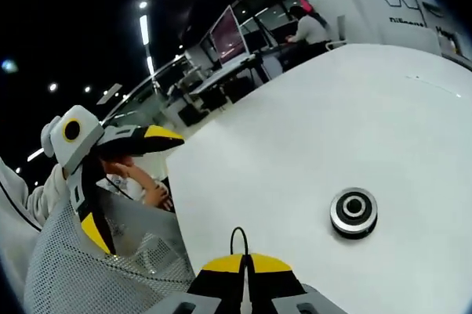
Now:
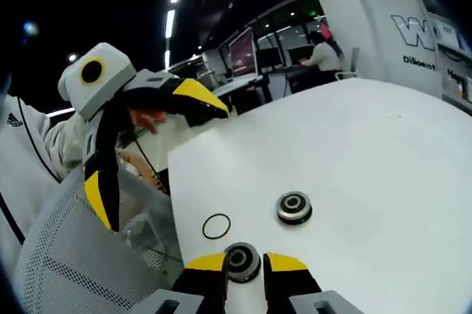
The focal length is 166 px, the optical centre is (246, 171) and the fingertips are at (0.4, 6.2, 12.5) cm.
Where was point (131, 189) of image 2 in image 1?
[128, 219]
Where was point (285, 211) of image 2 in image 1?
[344, 220]
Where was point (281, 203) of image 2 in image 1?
[336, 208]
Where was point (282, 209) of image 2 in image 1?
[340, 218]
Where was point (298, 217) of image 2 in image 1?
[365, 228]
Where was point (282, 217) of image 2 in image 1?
[342, 230]
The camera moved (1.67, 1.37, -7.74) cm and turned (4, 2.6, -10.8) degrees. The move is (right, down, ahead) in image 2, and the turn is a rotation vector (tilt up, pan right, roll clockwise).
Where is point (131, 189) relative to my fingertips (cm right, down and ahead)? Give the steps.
In image 1: (128, 219)
Lens distortion: too large to triangulate
Depth ≈ 25.0 cm
Right of the camera ≈ -21.1 cm
Down from the camera ≈ 3.2 cm
From the fingertips = (right, down, depth) - fingertips = (-21.1, 3.2, 25.0) - (0.4, 6.2, 12.5) = (-21.5, -3.0, 12.5) cm
Would the fingertips close on that exact spot? no
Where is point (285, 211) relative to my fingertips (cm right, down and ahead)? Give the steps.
In image 1: (344, 220)
Lens distortion: too large to triangulate
Depth ≈ 18.4 cm
Right of the camera = (x - centre x) * depth / focal length = (285 - 246) * 18.4 / 166 = 4.3 cm
Down from the camera = (y - centre y) * depth / focal length = (211 - 171) * 18.4 / 166 = 4.4 cm
From the fingertips = (right, down, depth) - fingertips = (4.3, 4.4, 18.4) - (0.4, 6.2, 12.5) = (3.9, -1.8, 5.9) cm
Would the fingertips close on that exact spot? no
